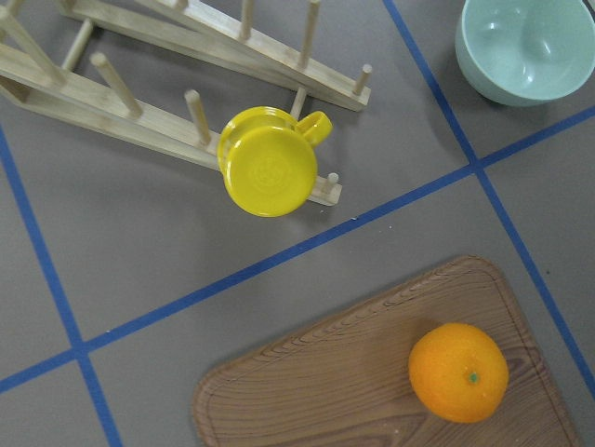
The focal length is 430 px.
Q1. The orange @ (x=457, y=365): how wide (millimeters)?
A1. 73 millimetres

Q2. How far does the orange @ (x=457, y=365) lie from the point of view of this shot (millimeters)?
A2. 328 millimetres

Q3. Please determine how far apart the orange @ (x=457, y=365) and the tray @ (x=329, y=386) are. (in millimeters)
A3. 107 millimetres

